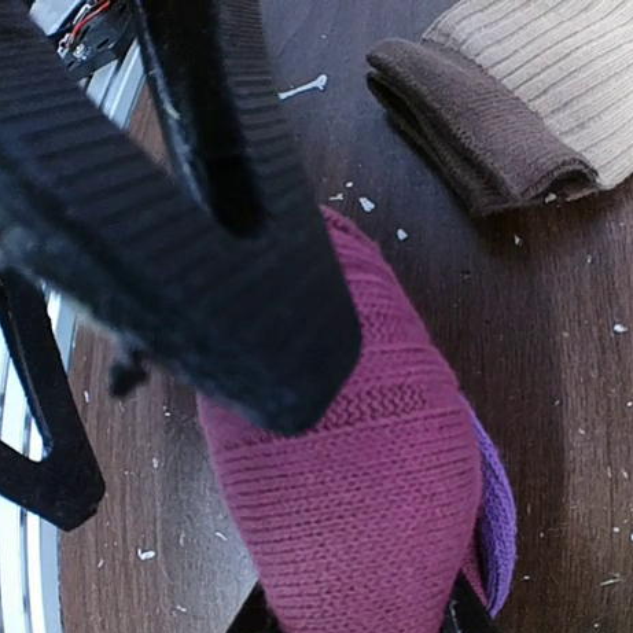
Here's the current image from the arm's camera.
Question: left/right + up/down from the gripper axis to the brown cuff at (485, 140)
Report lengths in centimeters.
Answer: Move the gripper 2.7 centimeters to the right and 8.7 centimeters up.

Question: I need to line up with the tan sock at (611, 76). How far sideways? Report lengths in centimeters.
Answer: That's 6.4 centimeters to the right.

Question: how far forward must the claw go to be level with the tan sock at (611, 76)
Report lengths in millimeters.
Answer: About 50 millimeters.

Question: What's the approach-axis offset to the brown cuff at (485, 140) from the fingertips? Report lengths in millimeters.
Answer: 42 millimeters in the pointing direction.

